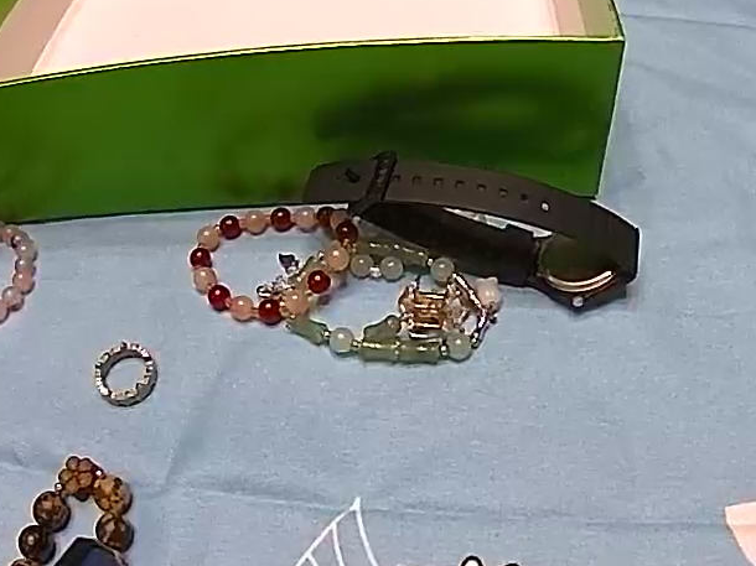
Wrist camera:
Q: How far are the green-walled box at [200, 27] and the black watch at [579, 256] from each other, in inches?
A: Roughly 9.1 inches
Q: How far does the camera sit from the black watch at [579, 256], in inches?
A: Roughly 10.0 inches
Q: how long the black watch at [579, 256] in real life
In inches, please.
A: Roughly 4.3 inches
